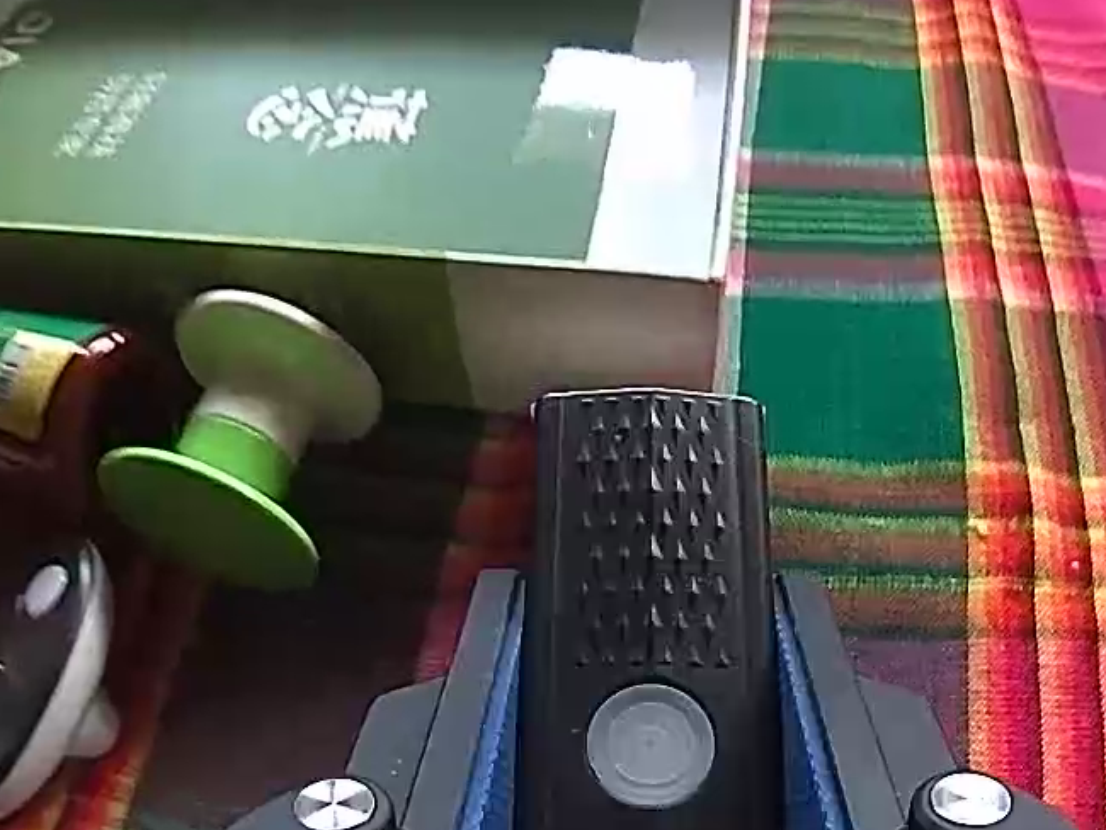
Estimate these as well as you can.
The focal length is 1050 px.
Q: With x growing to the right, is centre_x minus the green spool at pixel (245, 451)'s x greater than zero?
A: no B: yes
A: B
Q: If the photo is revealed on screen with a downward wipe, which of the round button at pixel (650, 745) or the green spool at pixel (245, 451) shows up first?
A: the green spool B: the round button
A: A
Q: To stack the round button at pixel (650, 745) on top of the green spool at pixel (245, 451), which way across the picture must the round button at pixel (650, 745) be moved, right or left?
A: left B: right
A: A
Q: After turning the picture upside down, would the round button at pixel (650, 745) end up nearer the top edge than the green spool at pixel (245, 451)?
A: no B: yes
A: B
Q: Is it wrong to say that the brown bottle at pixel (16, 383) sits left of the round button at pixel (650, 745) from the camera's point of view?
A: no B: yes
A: A
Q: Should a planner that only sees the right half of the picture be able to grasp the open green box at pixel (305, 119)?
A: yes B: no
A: B
